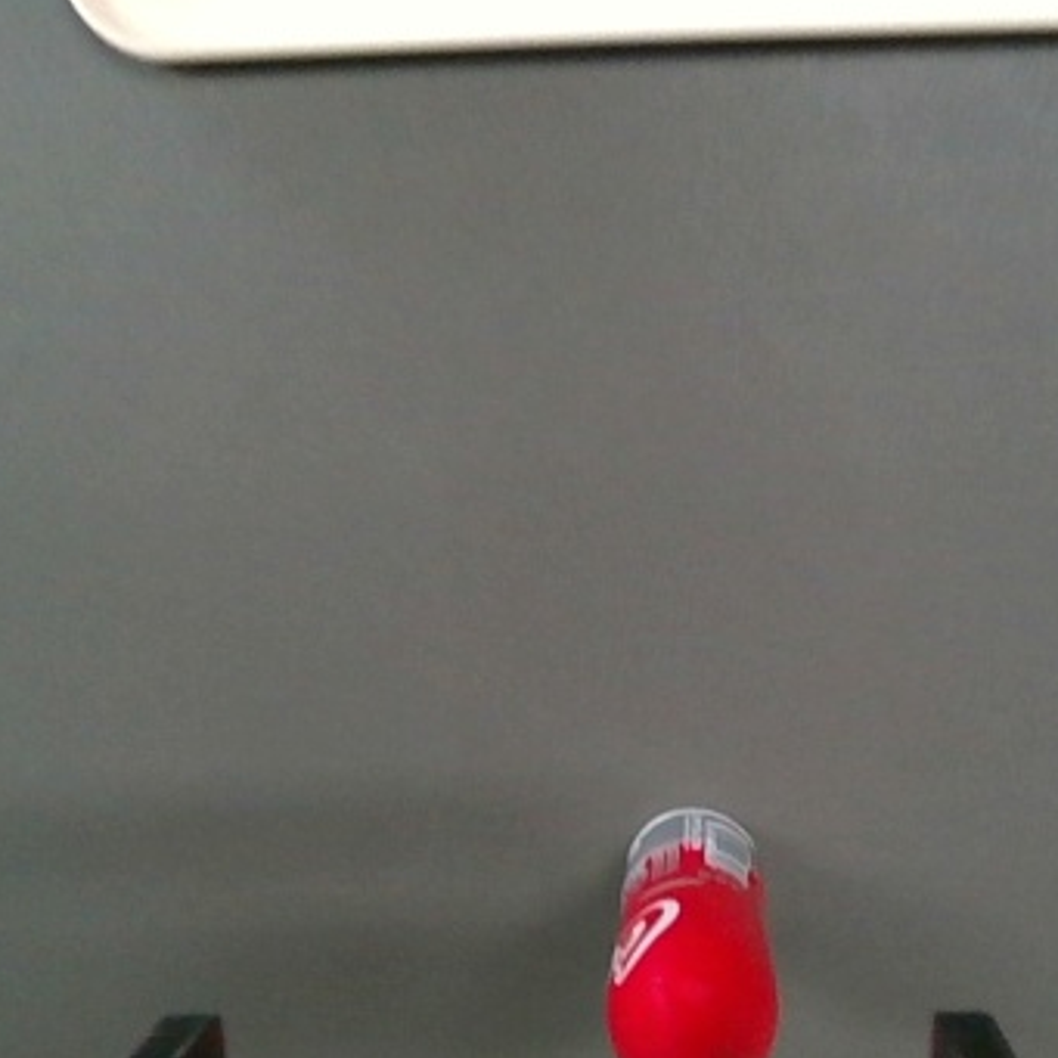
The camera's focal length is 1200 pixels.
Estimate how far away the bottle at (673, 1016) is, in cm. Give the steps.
True size ≈ 4.9 cm
Edges: (609, 1016), (777, 1016)
Size in pixels = 777 - 609 = 168 px
Distance = focal length * true size / size in pixels = 1200 * 4.9 / 168 = 35.0 cm
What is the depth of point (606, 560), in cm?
43.9
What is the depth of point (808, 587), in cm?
44.0
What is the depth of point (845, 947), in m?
0.469
